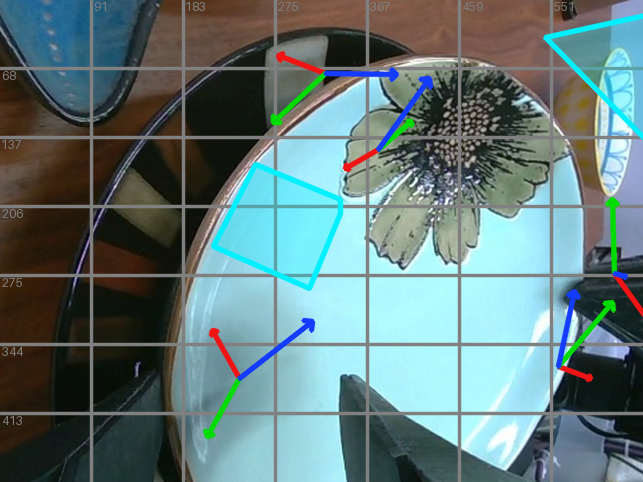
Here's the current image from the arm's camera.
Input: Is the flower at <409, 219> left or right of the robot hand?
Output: right
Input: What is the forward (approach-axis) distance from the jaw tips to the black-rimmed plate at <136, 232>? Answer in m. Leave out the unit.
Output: 0.021
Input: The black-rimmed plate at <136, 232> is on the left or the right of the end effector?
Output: left
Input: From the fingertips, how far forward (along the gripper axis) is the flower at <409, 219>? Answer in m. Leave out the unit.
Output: 0.068
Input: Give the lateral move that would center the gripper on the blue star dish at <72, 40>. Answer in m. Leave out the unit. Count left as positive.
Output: +0.047
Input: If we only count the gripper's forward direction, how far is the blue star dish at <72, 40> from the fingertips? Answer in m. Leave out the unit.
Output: 0.061
